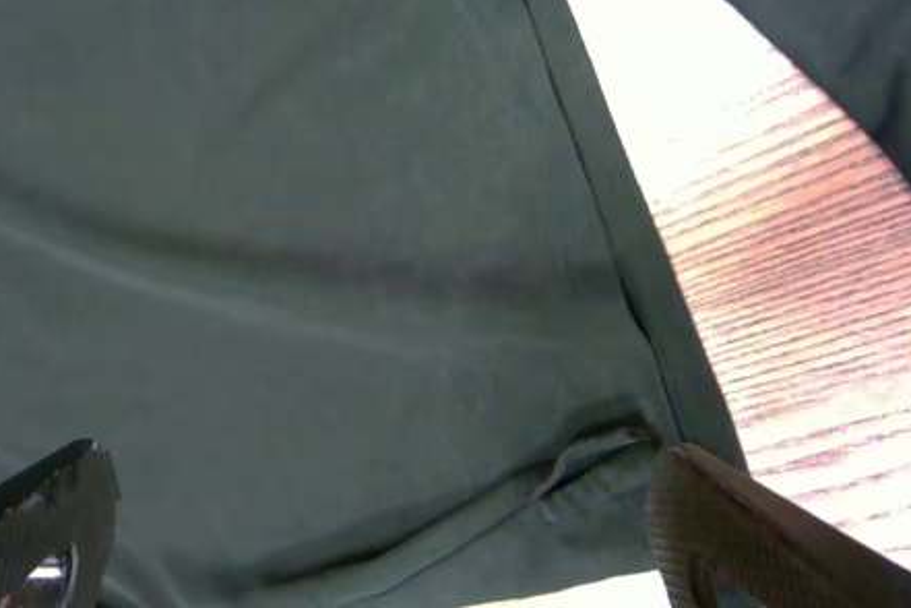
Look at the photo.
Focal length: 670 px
Query: how far is the black garment at column 205, row 214 off the gripper centerline, left or right in centimetres?
Result: The off-center distance of the black garment at column 205, row 214 from the gripper centerline is 7.4 centimetres to the left.
Query: In the direction the gripper is pointing, how far off is the black garment at column 205, row 214 in centimetres?
Result: Moving straight along its axis, the tool tip reaches the level of the black garment at column 205, row 214 after 18.5 centimetres.
